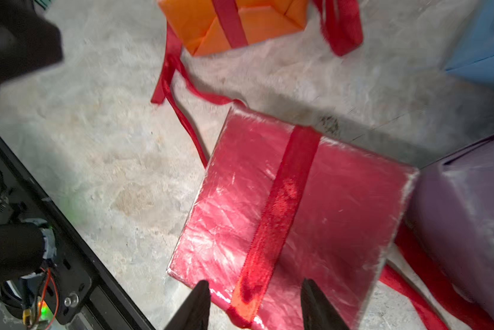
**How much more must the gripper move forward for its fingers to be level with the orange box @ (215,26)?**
approximately 181 mm

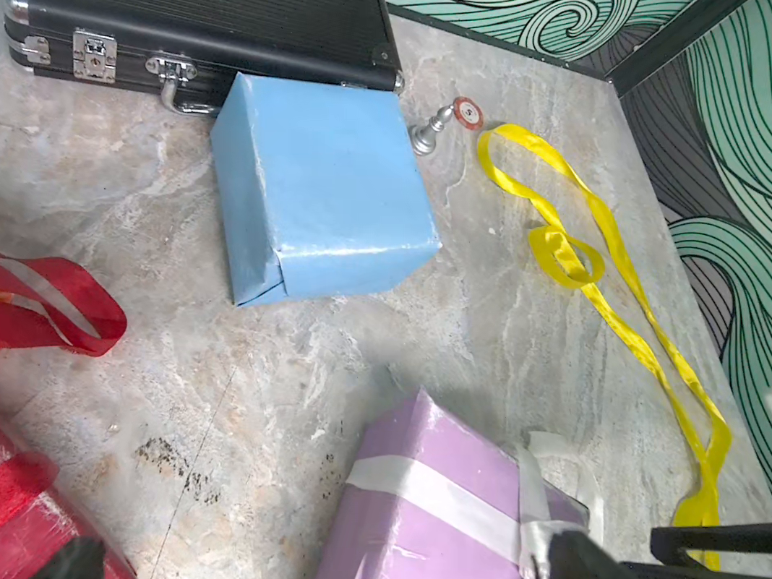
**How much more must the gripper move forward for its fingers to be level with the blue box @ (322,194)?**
approximately 243 mm

